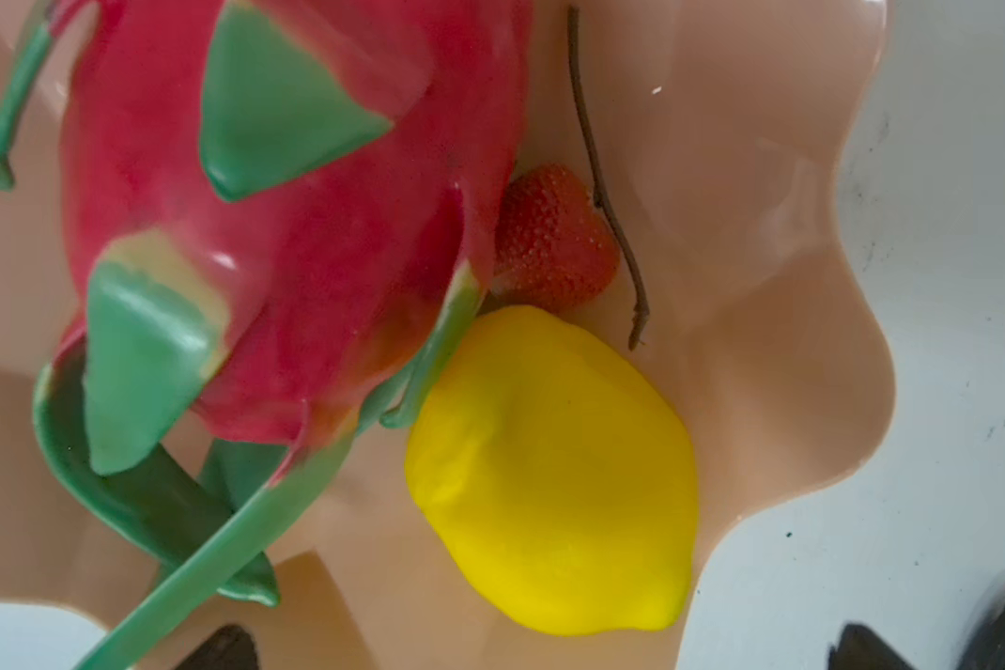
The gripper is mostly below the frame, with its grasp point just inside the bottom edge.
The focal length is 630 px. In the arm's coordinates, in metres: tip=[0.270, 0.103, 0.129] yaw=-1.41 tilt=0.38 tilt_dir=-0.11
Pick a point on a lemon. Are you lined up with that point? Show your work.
Lemon: pixel (546, 467)
Spot straight below the gripper: (509, 505)
Offset right in the picture ≈ 0.008 m
Offset up in the picture ≈ 0.008 m
Picture right, in the arm's axes = (cos(yaw), sin(yaw)) = (cos(-1.41), sin(-1.41)) = (0.160, -0.987)
Picture up, in the arm's axes = (-sin(yaw), cos(yaw)) = (0.987, 0.160)
Move = offset right × picture right + offset up × picture up = 0.008 × (0.160, -0.987) + 0.008 × (0.987, 0.160) = (0.009, -0.007) m
New position = tip + move = (0.270, 0.103) + (0.009, -0.007) = (0.279, 0.096) m
Length of the move = √(0.009² + (-0.007)²) = 0.011 m
Lined up (within 0.02 m)? 0.011 < 0.02, so yes
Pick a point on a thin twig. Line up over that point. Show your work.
Thin twig: pixel (597, 177)
Spot straight below the gripper: (509, 505)
Offset right in the picture ≈ 0.027 m
Offset up in the picture ≈ 0.077 m
Picture right, in the arm's axes = (cos(yaw), sin(yaw)) = (cos(-1.41), sin(-1.41)) = (0.160, -0.987)
Picture up, in the arm's axes = (-sin(yaw), cos(yaw)) = (0.987, 0.160)
Move = offset right × picture right + offset up × picture up = 0.027 × (0.160, -0.987) + 0.077 × (0.987, 0.160) = (0.080, -0.014) m
New position = tip + move = (0.270, 0.103) + (0.080, -0.014) = (0.350, 0.089) m
Length of the move = √(0.080² + (-0.014)²) = 0.081 m
Lined up to begin with (within 0.02 m)? 0.081 ≥ 0.02, so no
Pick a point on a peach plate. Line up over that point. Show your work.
Peach plate: pixel (742, 47)
Spot straight below the gripper: (509, 505)
Offset right in the picture ≈ 0.060 m
Offset up in the picture ≈ 0.106 m
Picture right, in the arm's axes = (cos(yaw), sin(yaw)) = (cos(-1.41), sin(-1.41)) = (0.160, -0.987)
Picture up, in the arm's axes = (-sin(yaw), cos(yaw)) = (0.987, 0.160)
Move = offset right × picture right + offset up × picture up = 0.060 × (0.160, -0.987) + 0.106 × (0.987, 0.160) = (0.114, -0.042) m
New position = tip + move = (0.270, 0.103) + (0.114, -0.042) = (0.384, 0.061) m
Length of the move = √(0.114² + (-0.042)²) = 0.121 m
Lined up to begin with (within 0.02 m)? 0.121 ≥ 0.02, so no
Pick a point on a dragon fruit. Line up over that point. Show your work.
Dragon fruit: pixel (301, 163)
Spot straight below the gripper: (509, 505)
Offset right in the picture ≈ -0.037 m
Offset up in the picture ≈ 0.072 m
Picture right, in the arm's axes = (cos(yaw), sin(yaw)) = (cos(-1.41), sin(-1.41)) = (0.160, -0.987)
Picture up, in the arm's axes = (-sin(yaw), cos(yaw)) = (0.987, 0.160)
Move = offset right × picture right + offset up × picture up = -0.037 × (0.160, -0.987) + 0.072 × (0.987, 0.160) = (0.065, 0.048) m
New position = tip + move = (0.270, 0.103) + (0.065, 0.048) = (0.335, 0.151) m
Length of the move = √(0.065² + 0.048²) = 0.081 m
Lined up to begin with (within 0.02 m)? 0.081 ≥ 0.02, so no
